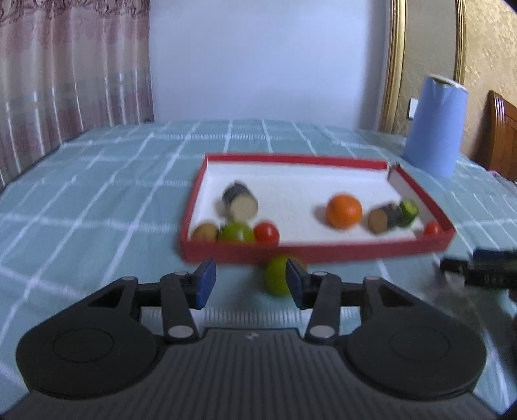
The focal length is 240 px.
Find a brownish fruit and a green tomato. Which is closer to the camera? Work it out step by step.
Brownish fruit: pixel (205, 232), depth ≈ 21.6 cm
Green tomato: pixel (277, 275), depth ≈ 17.7 cm
Compare the depths: 17.7 < 21.6
Closer: green tomato
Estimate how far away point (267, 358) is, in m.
0.051
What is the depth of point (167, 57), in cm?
104.0
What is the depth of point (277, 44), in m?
0.923
